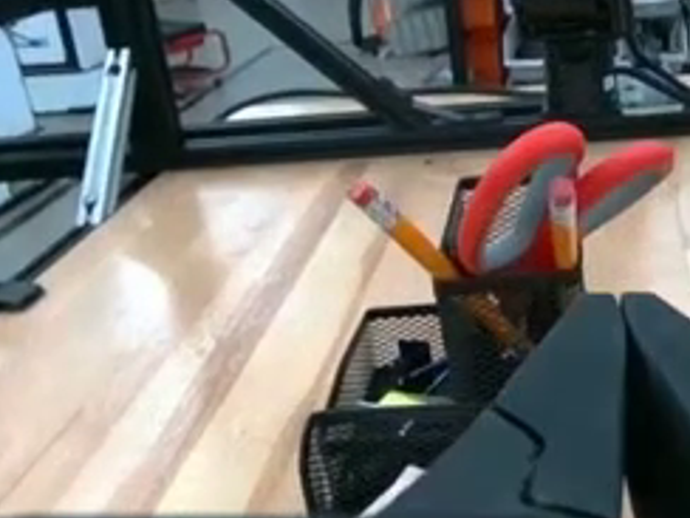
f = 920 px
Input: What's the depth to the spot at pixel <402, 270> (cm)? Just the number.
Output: 55.6
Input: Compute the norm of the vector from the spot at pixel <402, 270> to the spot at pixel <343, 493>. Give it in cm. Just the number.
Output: 22.6
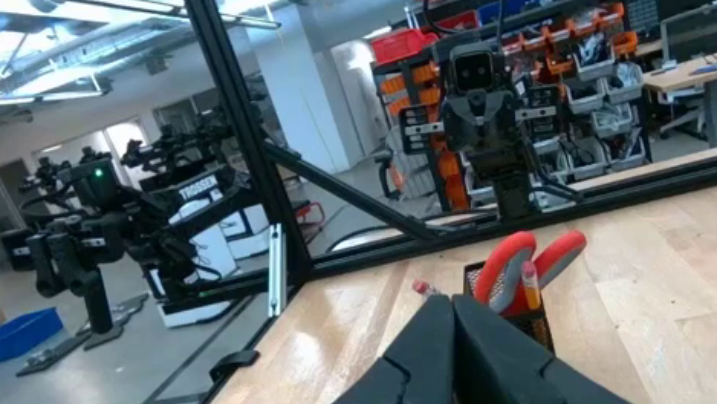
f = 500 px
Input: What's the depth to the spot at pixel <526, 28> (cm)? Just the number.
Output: 219.3
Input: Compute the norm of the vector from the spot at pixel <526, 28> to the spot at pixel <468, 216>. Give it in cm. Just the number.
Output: 169.3
